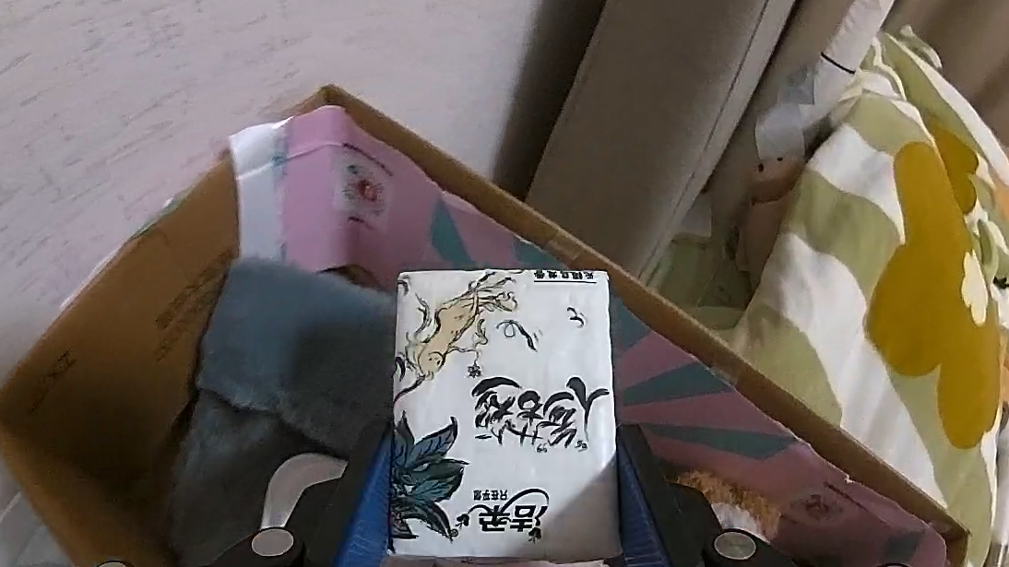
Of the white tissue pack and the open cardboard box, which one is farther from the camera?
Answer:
The open cardboard box.
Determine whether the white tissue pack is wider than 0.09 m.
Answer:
No.
